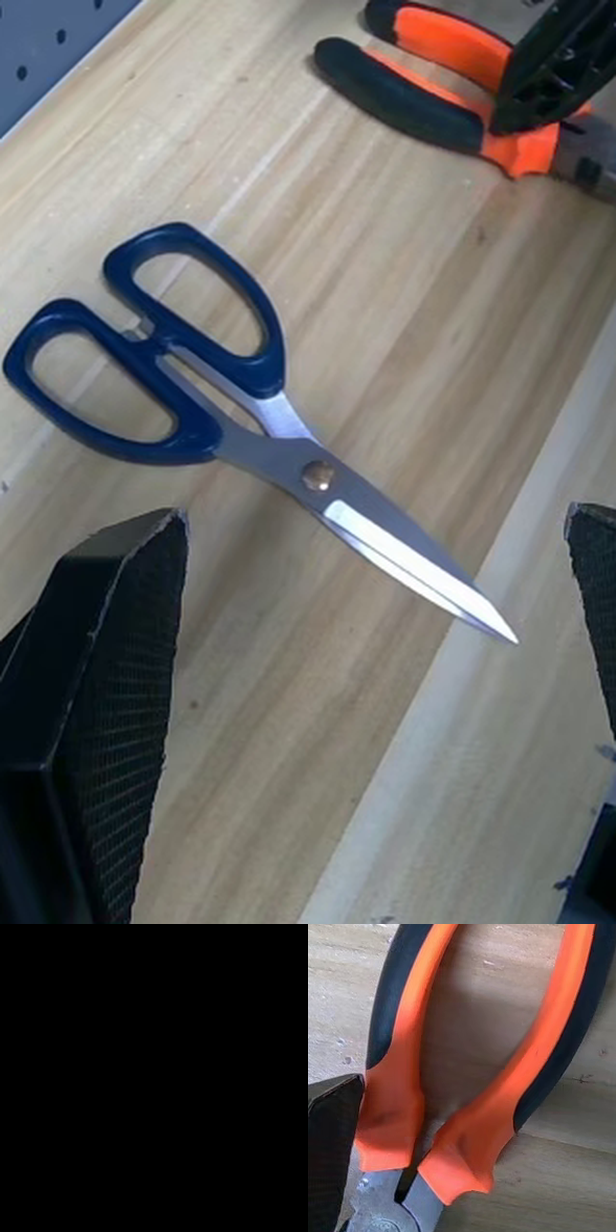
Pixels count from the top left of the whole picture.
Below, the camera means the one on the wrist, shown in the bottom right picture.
Prompt: I'd like the distance from the camera to the pliers at (530, 1050). Measure in m.
Response: 0.101

Prompt: Distance of the surface at (527, 941) from the lens? Measure in m.
Response: 0.113

Prompt: How far away does the surface at (500, 1219) sit from the point where this was shot? Measure in m.
Response: 0.121

Prompt: Quick sanity check: the surface at (490, 1107) more than 0.05 m out from the camera?
Response: Yes

Prompt: Tell me how far into the scene the surface at (495, 952) sits, measured from the camera. Measure in m.
Response: 0.113

Prompt: How far do you reckon the pliers at (530, 1050) is from the surface at (490, 1107)? Measure in m.
Response: 0.017

Prompt: How far is the surface at (404, 970) from where the picture was taken? Measure in m.
Response: 0.100

